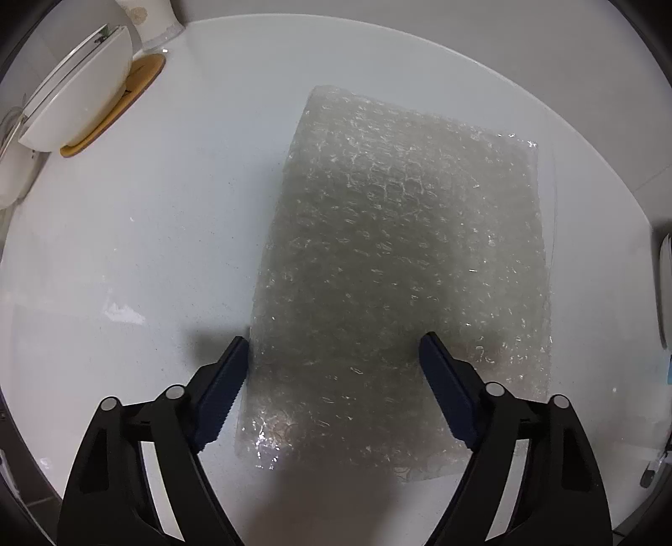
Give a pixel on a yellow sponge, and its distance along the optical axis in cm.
I can't spot any yellow sponge.
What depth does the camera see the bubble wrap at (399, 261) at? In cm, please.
roughly 13 centimetres
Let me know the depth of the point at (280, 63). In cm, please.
roughly 17 centimetres
